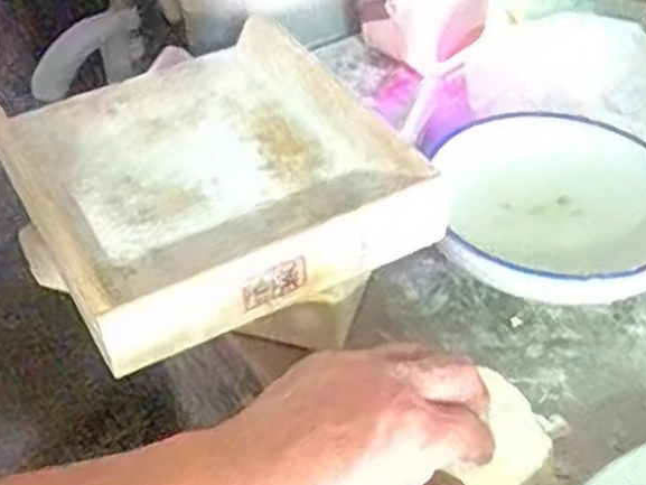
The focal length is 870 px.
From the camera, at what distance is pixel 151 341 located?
422mm

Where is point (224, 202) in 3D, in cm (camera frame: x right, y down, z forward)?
(-5.9, -2.4, 52.2)

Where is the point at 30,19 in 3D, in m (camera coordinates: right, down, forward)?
(-0.292, -0.222, 0.870)

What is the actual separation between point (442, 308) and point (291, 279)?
117mm

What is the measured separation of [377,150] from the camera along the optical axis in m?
0.53

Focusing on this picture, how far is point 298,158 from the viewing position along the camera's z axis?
0.55 meters

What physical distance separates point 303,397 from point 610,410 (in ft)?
0.62

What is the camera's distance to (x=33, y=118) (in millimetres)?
585

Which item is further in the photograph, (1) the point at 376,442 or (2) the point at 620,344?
(2) the point at 620,344

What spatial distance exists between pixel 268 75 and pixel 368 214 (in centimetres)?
18.6

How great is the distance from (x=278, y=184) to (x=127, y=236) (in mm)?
98

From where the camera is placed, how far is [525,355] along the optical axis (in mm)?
499

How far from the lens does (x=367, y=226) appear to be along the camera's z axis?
18.07 inches

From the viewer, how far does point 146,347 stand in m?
0.42

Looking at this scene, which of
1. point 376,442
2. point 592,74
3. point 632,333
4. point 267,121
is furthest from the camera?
point 592,74

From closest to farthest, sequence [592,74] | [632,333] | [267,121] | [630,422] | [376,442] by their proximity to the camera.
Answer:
[376,442]
[630,422]
[632,333]
[267,121]
[592,74]

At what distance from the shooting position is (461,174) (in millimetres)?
573

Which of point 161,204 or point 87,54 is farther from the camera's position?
point 87,54

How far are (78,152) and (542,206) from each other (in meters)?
0.30

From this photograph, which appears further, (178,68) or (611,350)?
(178,68)

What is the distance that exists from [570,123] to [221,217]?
242 millimetres

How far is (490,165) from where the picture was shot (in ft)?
1.89

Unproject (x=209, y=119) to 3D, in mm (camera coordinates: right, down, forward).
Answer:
(-76, -82, 586)
